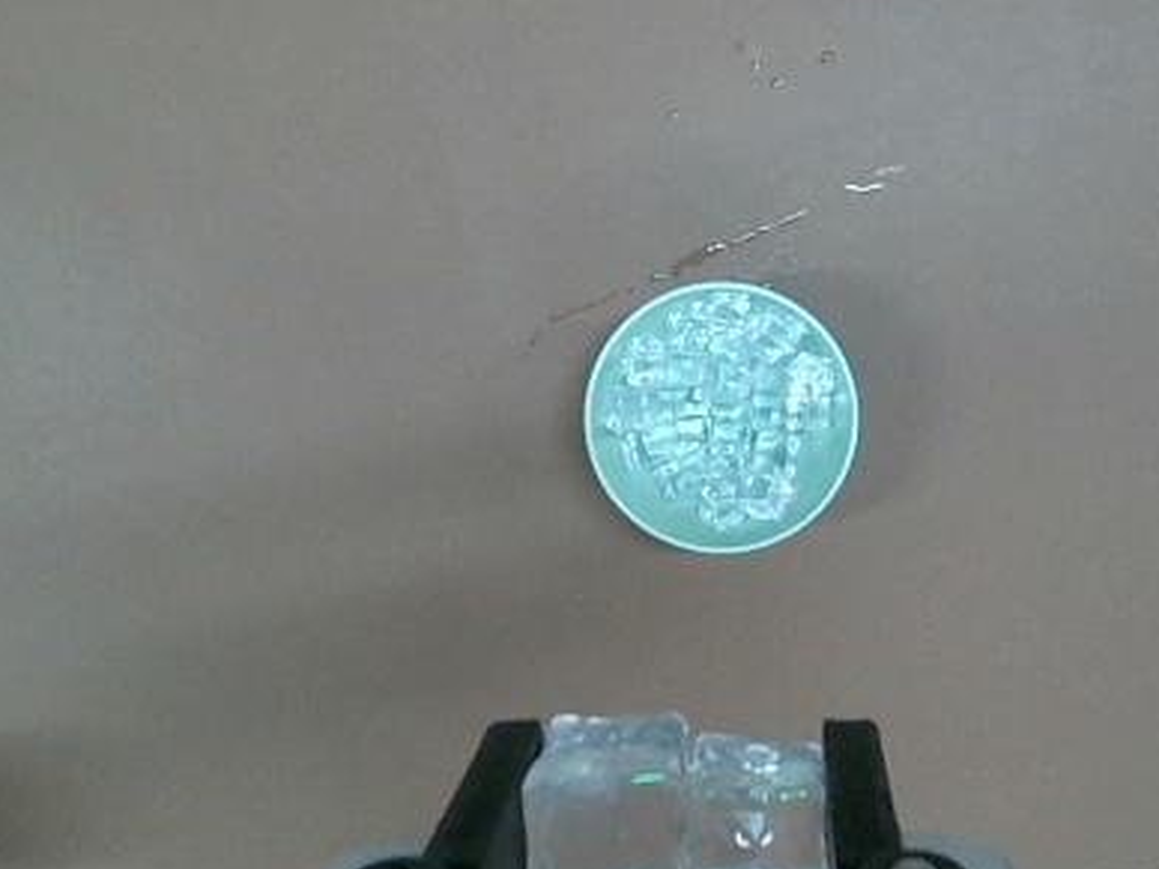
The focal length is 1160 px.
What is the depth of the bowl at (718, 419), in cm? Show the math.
Actual size ≈ 13.6 cm
Edge pixels: (583, 418), (858, 418)
Size in pixels = 858 - 583 = 275 px
Distance = focal length * actual size / size in pixels = 1160 * 13.6 / 275 = 57.4 cm
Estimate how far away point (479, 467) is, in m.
0.623
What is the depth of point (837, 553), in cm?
62.8
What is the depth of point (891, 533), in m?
0.627
